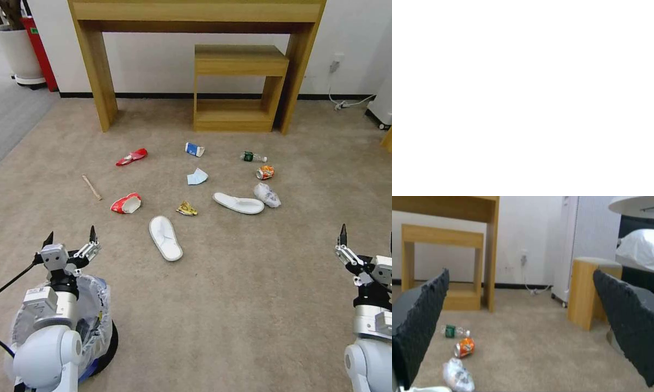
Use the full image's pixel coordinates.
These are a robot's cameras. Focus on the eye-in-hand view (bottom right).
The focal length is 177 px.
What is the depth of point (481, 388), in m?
0.74
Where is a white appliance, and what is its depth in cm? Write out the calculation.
Location: (588, 230)
Edge pixels: (560, 232), (617, 240)
Size in the image = √((617 - 560)² + (240 - 232)²) = 58 px
Actual size ≈ 58.0 cm
Distance = focal length × actual size / size in the image = 177 × 58.0 / 58 = 177.0 cm
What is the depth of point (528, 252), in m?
2.20
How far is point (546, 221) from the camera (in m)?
2.22
